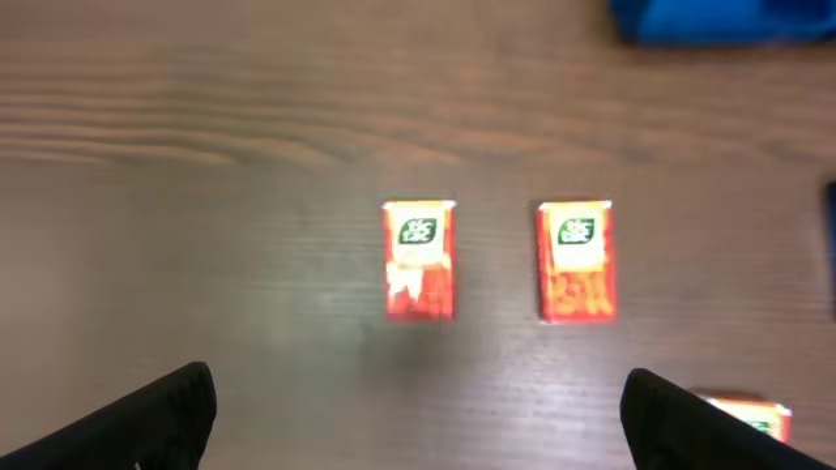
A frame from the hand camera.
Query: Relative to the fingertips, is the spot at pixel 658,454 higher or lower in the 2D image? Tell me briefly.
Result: The spot at pixel 658,454 is lower in the 2D image.
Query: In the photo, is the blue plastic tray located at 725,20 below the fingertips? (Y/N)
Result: N.
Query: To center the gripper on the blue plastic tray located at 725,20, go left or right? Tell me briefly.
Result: Right, that's it.
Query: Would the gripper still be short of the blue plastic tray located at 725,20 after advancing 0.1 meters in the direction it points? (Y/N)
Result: Y
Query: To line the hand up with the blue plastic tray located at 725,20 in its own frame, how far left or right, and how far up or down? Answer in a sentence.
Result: You'd move 0.156 meters to the right and 0.078 meters up.
